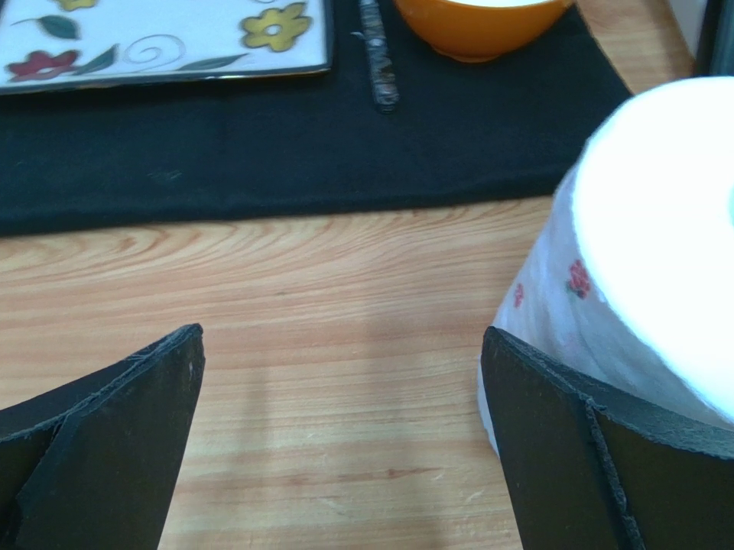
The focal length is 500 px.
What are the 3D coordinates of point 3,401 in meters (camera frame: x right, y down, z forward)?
(-0.156, 0.054, 0.203)

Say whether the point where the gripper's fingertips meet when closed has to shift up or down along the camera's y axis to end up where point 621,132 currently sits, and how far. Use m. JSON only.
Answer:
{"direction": "up", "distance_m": 0.057}

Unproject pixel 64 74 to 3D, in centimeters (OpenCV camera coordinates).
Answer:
(-17.9, -11.8, 28.3)

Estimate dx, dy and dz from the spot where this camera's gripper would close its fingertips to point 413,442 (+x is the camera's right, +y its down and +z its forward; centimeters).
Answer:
(2.6, 4.7, 5.0)

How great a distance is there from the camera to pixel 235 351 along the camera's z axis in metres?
0.218

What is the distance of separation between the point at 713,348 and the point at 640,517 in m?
0.044

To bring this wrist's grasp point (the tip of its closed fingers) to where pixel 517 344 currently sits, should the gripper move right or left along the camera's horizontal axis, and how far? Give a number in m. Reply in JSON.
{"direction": "right", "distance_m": 0.046}

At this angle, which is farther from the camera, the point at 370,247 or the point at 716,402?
the point at 370,247

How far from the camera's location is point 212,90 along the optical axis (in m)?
0.289

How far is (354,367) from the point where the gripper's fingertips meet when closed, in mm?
69

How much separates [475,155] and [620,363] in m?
0.177

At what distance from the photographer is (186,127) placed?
0.898 ft

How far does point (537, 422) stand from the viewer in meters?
0.109

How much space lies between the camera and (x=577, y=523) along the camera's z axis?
91 mm

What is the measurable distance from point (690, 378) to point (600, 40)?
0.313m

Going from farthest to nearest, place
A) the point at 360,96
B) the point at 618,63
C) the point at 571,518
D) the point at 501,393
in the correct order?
the point at 618,63
the point at 360,96
the point at 501,393
the point at 571,518

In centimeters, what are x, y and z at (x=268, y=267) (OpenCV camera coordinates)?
(-4.8, -0.3, 24.1)

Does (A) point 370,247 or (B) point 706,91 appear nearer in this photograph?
(B) point 706,91

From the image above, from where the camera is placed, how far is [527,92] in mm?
290

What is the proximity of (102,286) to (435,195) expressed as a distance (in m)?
0.170

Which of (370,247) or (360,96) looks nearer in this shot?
(370,247)

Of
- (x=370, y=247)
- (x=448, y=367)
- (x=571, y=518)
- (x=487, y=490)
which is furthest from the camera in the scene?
(x=370, y=247)

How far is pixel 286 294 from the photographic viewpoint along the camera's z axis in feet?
0.766

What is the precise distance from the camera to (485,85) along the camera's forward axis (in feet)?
0.972

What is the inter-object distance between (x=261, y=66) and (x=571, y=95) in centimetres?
17.7

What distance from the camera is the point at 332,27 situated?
0.299 m

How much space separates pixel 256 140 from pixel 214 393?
13.9 cm
